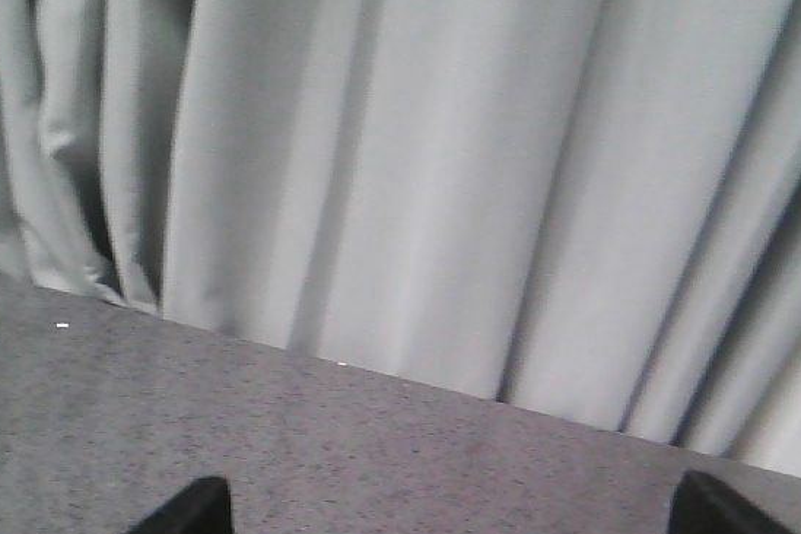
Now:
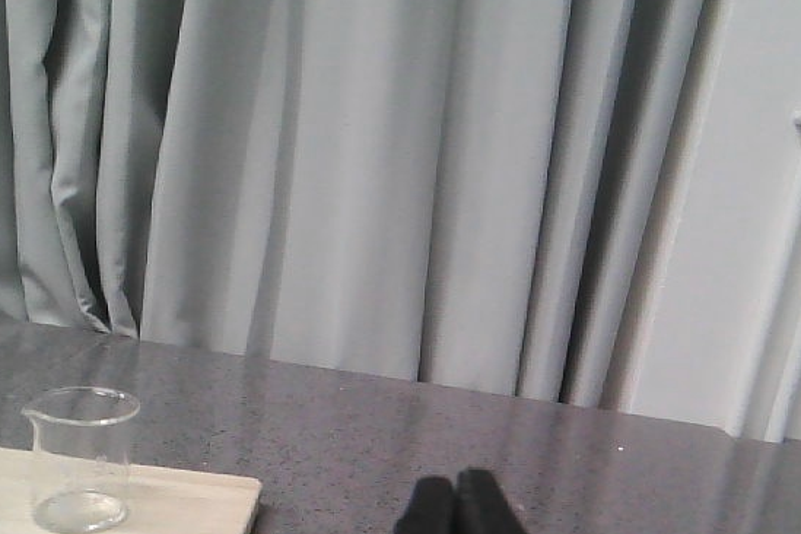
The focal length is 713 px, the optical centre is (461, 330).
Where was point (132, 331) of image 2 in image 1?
[150, 308]
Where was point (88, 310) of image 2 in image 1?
[97, 279]
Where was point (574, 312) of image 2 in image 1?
[718, 339]
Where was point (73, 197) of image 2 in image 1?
[69, 145]
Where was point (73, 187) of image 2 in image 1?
[68, 132]
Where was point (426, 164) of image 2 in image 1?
[545, 129]
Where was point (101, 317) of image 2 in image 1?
[114, 288]
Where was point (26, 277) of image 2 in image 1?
[25, 230]
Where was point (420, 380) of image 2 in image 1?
[501, 400]
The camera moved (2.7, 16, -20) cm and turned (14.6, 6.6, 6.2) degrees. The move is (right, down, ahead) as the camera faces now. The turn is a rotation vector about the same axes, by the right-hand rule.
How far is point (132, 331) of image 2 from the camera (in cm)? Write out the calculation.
Same point in image 1: (150, 308)
Lens distortion: small
With the camera's turn undone = (150, 308) rotated by (-14.6, -6.6, -6.2) degrees = (44, 539)
Parallax in y = 539 − 331 = 208 px
Pixels from centre = 539 − 330 = 209 px
Depth = (focal length × move down − pixels from centre × move ahead) / parallax = (713 × 16 − 209 × (-20)) / 208 = (11408 − (-4180)) / 208 = 15588 / 208 = 74.9 cm
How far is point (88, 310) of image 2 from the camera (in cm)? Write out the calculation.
Same point in image 1: (97, 279)
Lens distortion: small
With the camera's turn undone = (97, 279) rotated by (-14.6, -6.6, -6.2) degrees = (-17, 514)
Parallax in y = 514 − 310 = 204 px
Pixels from centre = 514 − 330 = 184 px
Depth = (focal length × move down − pixels from centre × move ahead) / parallax = (713 × 16 − 184 × (-20)) / 204 = (11408 − (-3680)) / 204 = 15088 / 204 = 74.0 cm
